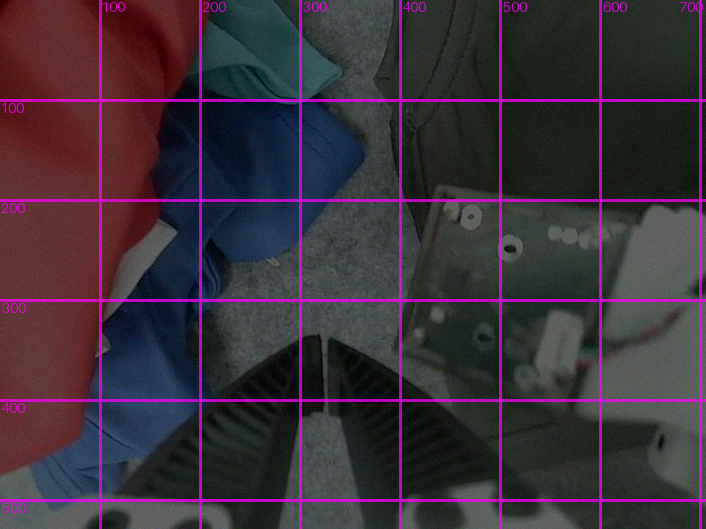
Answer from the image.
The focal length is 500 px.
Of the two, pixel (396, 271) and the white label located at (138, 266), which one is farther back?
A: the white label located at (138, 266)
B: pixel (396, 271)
B: pixel (396, 271)
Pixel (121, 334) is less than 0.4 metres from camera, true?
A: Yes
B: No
A: Yes
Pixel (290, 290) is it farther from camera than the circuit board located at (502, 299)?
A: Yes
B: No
A: Yes
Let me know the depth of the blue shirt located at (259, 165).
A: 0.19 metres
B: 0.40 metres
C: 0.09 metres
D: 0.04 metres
A: 0.19 metres
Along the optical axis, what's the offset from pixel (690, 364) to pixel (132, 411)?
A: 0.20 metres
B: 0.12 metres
B: 0.12 metres
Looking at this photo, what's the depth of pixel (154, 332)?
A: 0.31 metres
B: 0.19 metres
B: 0.19 metres
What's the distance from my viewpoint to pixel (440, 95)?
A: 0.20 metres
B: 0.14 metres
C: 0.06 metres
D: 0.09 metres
A: 0.20 metres
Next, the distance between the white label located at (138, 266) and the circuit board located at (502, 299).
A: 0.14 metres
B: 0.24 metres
A: 0.14 metres
